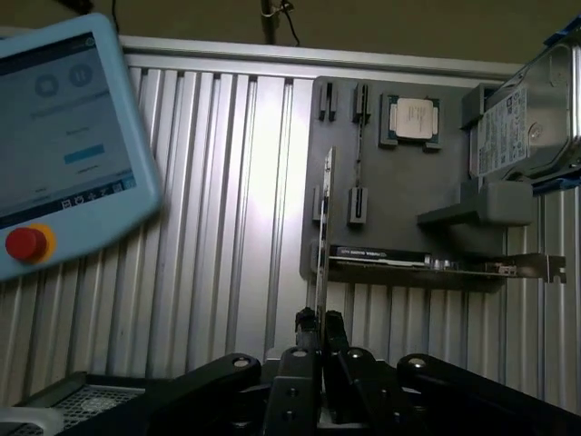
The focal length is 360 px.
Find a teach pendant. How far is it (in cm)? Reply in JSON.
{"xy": [64, 154], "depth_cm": 34.3}
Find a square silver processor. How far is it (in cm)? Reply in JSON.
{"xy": [413, 119], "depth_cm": 36.2}
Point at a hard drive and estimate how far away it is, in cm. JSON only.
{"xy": [531, 119], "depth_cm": 27.0}
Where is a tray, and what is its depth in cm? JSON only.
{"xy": [399, 194], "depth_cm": 36.7}
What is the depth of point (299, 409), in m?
0.078
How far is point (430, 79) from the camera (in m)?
0.388
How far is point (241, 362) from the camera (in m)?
0.103
